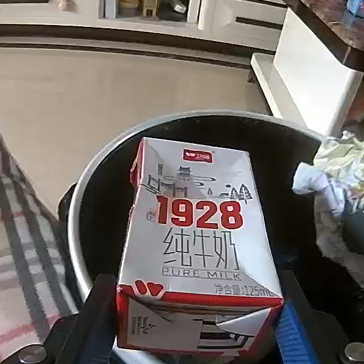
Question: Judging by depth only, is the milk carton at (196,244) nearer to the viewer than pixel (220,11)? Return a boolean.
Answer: true

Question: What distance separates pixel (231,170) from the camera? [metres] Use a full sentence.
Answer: The z-distance from the camera to pixel (231,170) is 0.142 metres.

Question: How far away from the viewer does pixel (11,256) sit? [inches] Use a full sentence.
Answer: In camera coordinates, pixel (11,256) has a depth of 6.8 inches.

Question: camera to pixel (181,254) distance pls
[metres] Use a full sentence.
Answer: The distance between the lens and pixel (181,254) is 0.107 metres.

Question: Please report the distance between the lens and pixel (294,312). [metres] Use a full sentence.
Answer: Pixel (294,312) lies at roughly 0.091 metres from the camera.

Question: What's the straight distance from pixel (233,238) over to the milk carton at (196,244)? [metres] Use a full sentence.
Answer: The Euclidean distance from pixel (233,238) to the milk carton at (196,244) measures 0.012 metres.

